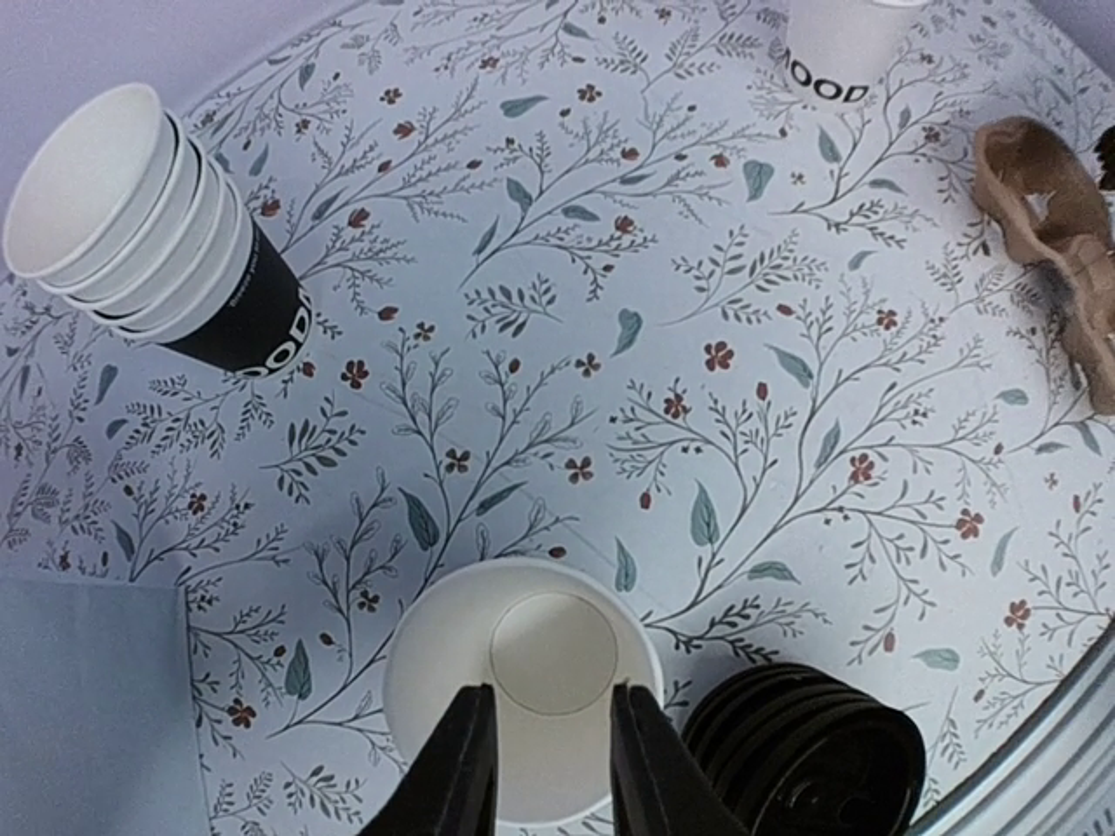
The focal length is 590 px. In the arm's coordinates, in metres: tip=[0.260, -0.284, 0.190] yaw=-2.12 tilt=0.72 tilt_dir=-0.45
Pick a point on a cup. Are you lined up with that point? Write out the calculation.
Cup: at (842, 42)
Where the gripper would land, going straight down: (588, 623)
Gap right in the image ≈ 0.159 m
Gap up in the image ≈ 0.305 m
Image right, in the arm's axes = (cos(yaw), sin(yaw)) = (cos(-2.12), sin(-2.12)) = (-0.522, -0.853)
Image up, in the arm's axes = (-sin(yaw), cos(yaw)) = (0.853, -0.522)
Move = gap right × image right + gap up × image up = 0.159 × (-0.522, -0.853) + 0.305 × (0.853, -0.522) = (0.177, -0.295) m
New position = tip + move = (0.260, -0.284) + (0.177, -0.295) = (0.437, -0.579) m
Distance to move = √(0.177² + (-0.295)²) = 0.344 m
Lined up (within 0.02 m)? 0.344 ≥ 0.02, so no
